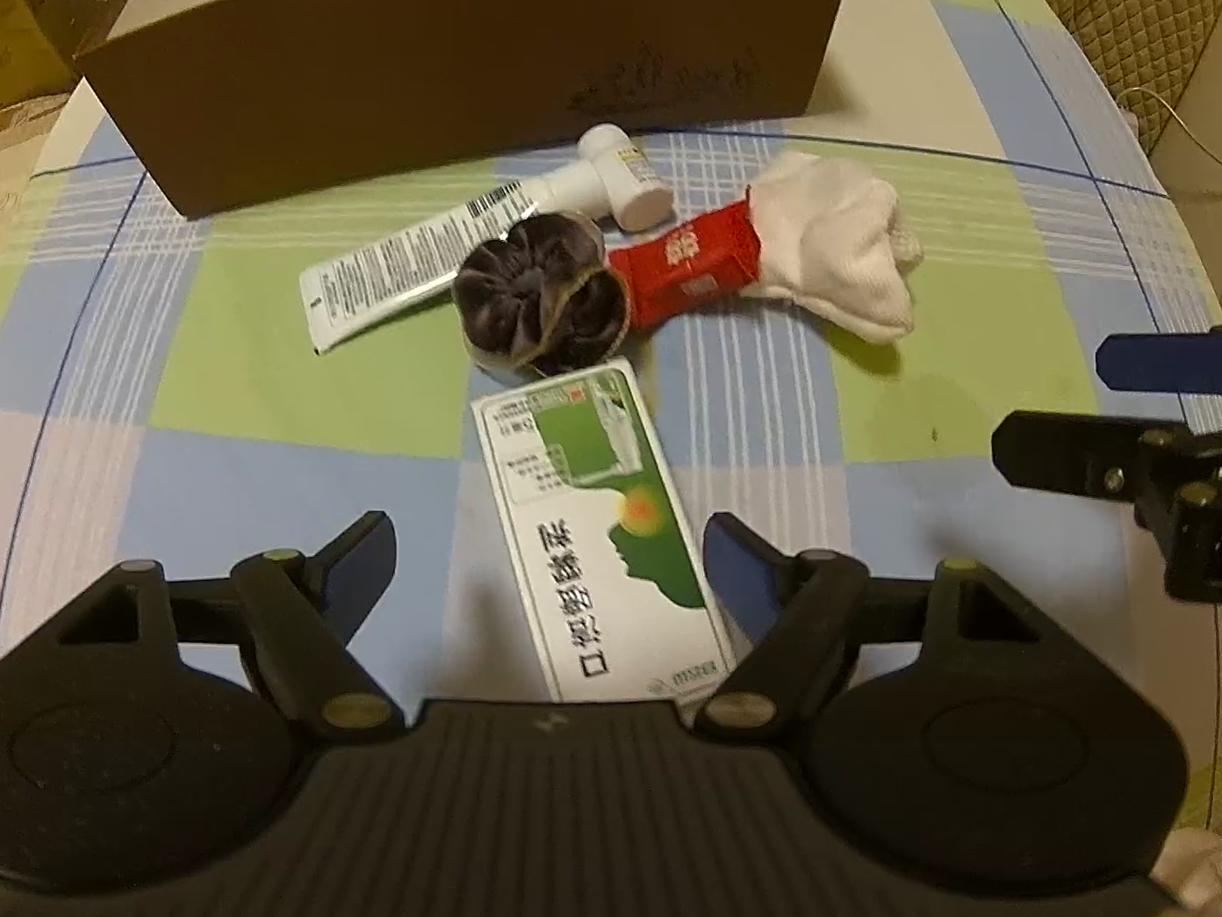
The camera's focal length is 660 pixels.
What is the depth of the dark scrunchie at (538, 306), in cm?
24.9
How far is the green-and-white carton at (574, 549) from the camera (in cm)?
20.4
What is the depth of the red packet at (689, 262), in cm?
26.1
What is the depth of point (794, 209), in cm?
25.0
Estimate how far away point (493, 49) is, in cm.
25.4
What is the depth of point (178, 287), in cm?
28.9
